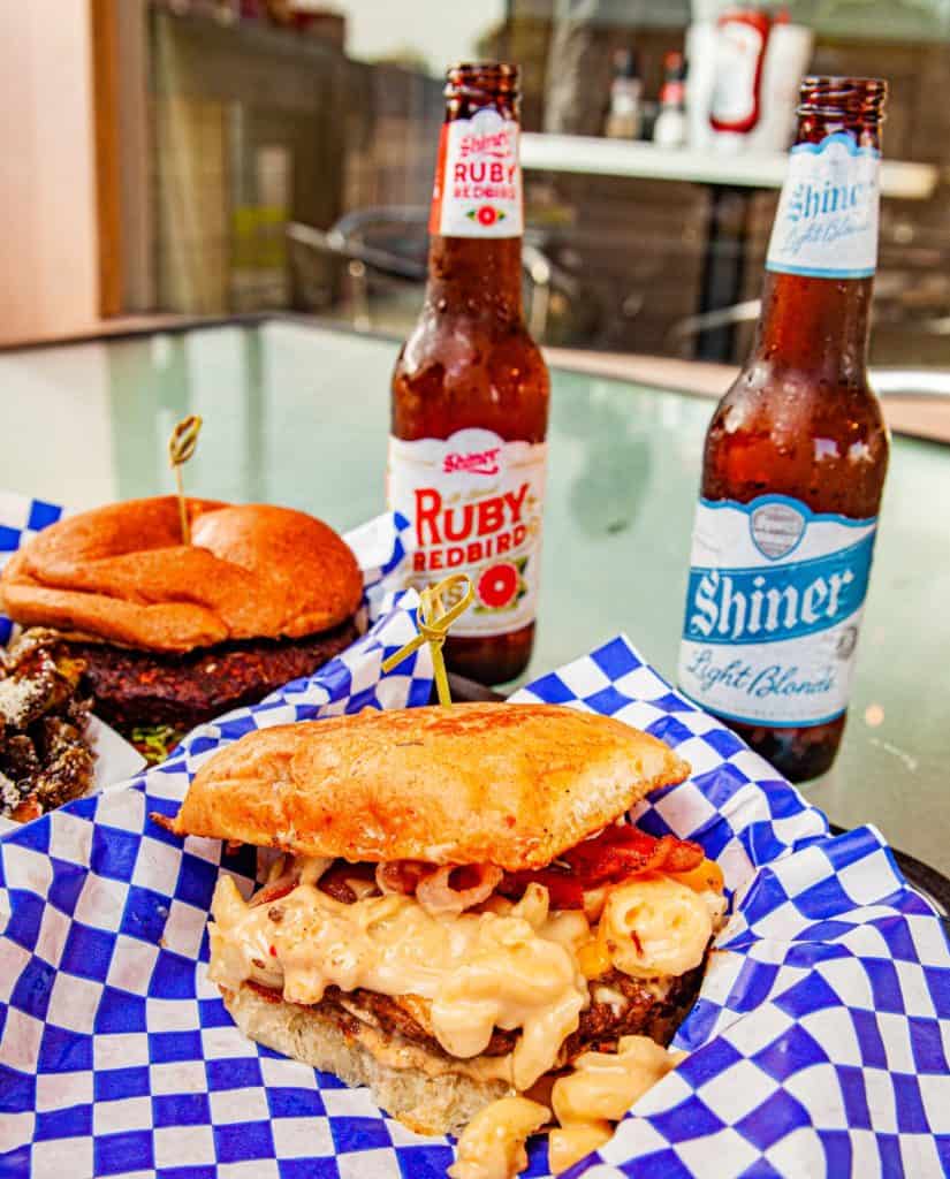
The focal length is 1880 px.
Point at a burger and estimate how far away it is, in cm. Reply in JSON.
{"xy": [456, 902], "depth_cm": 45.9}
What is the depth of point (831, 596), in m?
0.533
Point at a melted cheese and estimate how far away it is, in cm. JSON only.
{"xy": [417, 965], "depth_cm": 45.5}
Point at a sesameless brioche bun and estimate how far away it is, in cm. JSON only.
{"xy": [430, 784], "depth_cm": 45.8}
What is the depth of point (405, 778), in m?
0.459
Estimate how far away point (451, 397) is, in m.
0.612
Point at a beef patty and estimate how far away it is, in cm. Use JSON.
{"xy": [592, 1029], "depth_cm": 45.4}
